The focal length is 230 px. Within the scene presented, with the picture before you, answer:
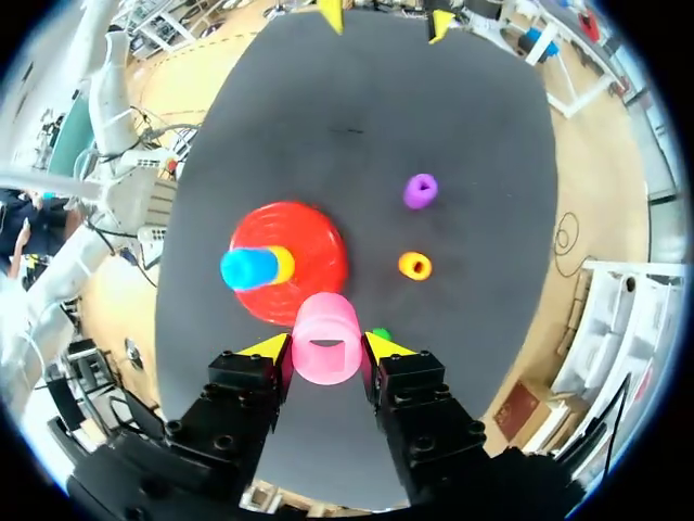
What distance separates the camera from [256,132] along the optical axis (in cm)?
33.4

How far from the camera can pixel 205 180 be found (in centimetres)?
35.2

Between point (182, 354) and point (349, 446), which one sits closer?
point (349, 446)

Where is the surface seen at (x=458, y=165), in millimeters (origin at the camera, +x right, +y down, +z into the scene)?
(173, -124, 272)

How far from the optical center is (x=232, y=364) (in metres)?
0.079

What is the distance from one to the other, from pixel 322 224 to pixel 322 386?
24.8 cm

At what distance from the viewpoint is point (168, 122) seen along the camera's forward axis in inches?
52.02

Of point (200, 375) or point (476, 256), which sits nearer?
point (476, 256)

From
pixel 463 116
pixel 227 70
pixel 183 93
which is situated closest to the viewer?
pixel 463 116

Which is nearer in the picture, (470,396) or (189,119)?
(470,396)

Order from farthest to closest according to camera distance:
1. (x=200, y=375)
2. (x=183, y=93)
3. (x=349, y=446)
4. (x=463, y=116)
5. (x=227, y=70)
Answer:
(x=183, y=93), (x=227, y=70), (x=200, y=375), (x=349, y=446), (x=463, y=116)

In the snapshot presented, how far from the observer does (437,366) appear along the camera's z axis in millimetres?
77

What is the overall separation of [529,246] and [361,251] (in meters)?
0.259

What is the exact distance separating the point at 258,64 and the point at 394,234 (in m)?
0.441

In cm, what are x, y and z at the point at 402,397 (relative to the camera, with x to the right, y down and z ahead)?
(2.4, 5.2, 6.8)

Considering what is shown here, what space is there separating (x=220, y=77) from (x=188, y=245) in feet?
5.562

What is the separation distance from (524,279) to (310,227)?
1.049ft

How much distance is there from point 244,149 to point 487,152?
0.386m

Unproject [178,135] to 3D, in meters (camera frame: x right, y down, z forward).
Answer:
(-0.810, -0.616, 0.868)

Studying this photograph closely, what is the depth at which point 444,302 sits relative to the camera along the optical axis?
28.0cm

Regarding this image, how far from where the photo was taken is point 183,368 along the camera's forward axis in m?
0.379

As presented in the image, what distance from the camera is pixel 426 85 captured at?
27.3 cm

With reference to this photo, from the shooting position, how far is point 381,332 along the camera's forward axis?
0.288 metres
